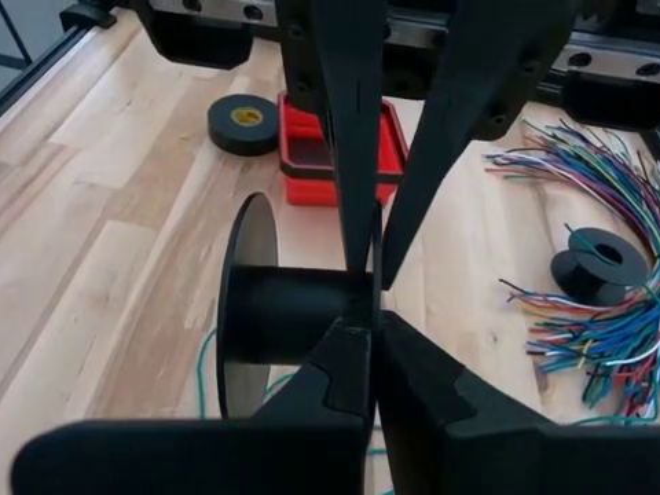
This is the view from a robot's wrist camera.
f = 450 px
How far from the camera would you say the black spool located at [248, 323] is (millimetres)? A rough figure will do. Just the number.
118

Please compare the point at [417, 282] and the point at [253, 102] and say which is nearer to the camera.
point at [417, 282]

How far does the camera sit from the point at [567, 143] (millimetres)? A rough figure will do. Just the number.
536

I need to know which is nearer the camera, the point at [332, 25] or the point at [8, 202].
point at [332, 25]

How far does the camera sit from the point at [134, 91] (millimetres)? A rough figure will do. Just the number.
468

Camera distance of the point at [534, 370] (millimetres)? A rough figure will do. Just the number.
340

